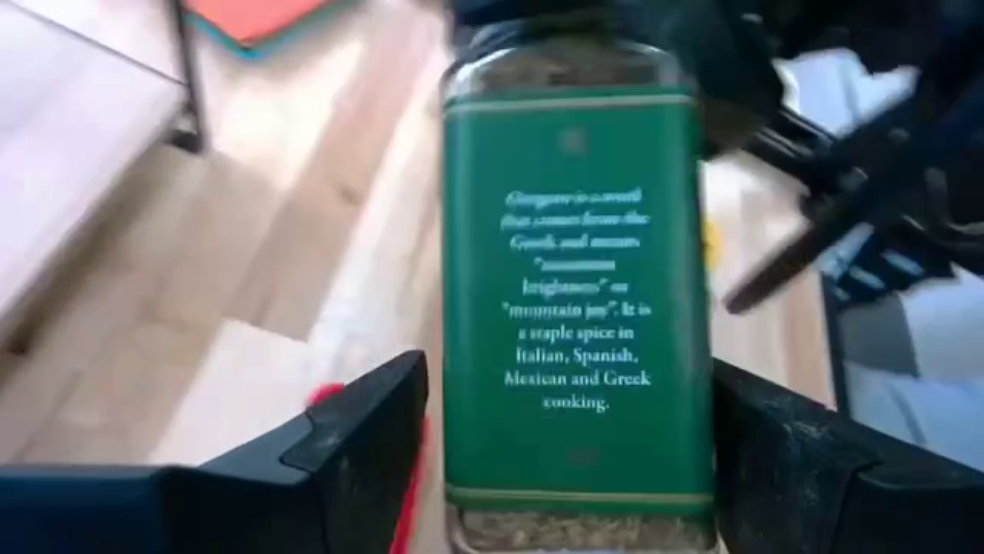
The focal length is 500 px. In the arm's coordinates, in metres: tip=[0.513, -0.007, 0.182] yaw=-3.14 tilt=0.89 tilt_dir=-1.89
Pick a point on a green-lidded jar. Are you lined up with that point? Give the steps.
Green-lidded jar: at (578, 445)
Going straight down, the gripper lands at: (541, 367)
Gap right in the picture ≈ -0.008 m (measured parallel to the ground, though from here the point appears right of the landing spot)
Gap up in the picture ≈ -0.021 m
Picture right, in the arm's axes = (cos(yaw), sin(yaw)) = (cos(-3.14), sin(-3.14)) = (-1.000, -0.002)
Picture up, in the arm's axes = (-sin(yaw), cos(yaw)) = (0.002, -1.000)
Move = gap right * picture right + gap up * picture up = -0.008 * (-1.000, -0.002) + (-0.021) * (0.002, -1.000) = (0.008, 0.021) m
Goal = tip + move = (0.513, -0.007) + (0.008, 0.021) = (0.521, 0.014) m
Distance to move = sqrt(0.008^2 + 0.021^2) = 0.022 m
Lined up (within 0.02 m)? 0.022 >= 0.02, so no
